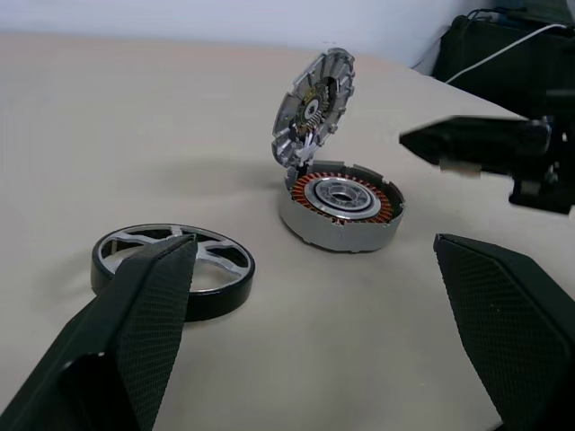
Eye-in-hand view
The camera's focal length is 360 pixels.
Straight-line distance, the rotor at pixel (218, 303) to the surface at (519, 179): 17.0 centimetres.
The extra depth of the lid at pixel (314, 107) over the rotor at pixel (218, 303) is 8.8 centimetres.
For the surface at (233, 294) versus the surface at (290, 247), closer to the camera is the surface at (233, 294).
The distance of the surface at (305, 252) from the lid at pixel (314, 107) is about 10.6 centimetres.
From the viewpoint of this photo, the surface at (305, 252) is 24.6 centimetres away.
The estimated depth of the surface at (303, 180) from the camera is 28.0 centimetres.
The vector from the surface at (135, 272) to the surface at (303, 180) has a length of 21.5 centimetres.
